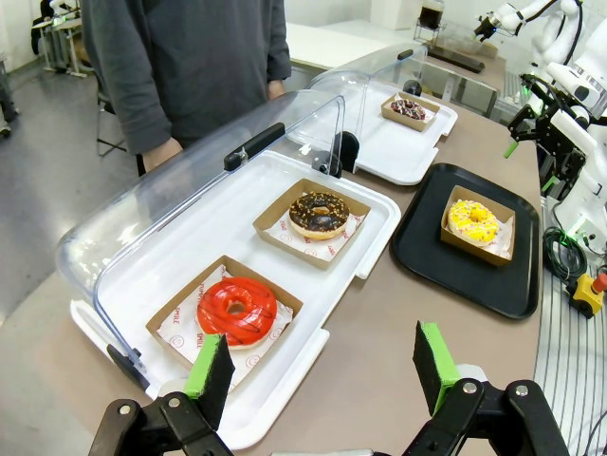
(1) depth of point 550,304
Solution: It's 63.3 centimeters away.
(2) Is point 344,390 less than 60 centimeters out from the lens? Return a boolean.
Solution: True
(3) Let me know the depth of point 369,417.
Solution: The depth is 34.4 centimeters.
